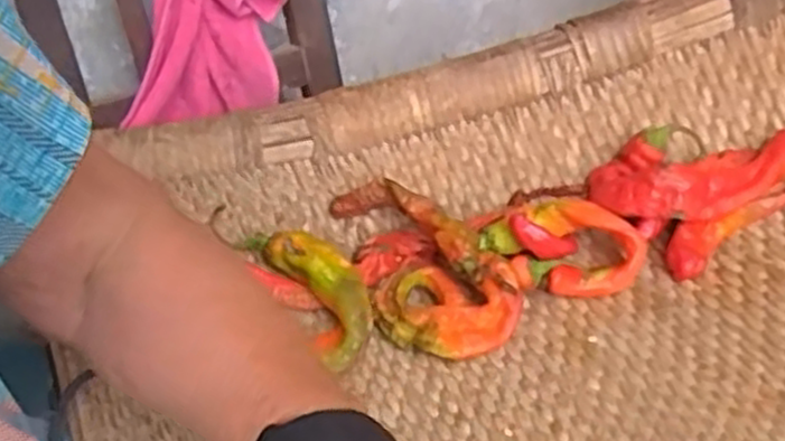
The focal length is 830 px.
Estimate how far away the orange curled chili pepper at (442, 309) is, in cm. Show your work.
Endpoints: (372, 298), (519, 319)
Real size ≈ 8.1 cm
Size in the image = √((519 - 372)² + (319 - 298)²) = 148 px
Depth = focal length × real size / size in the image = 830 × 8.1 / 148 = 45.4 cm
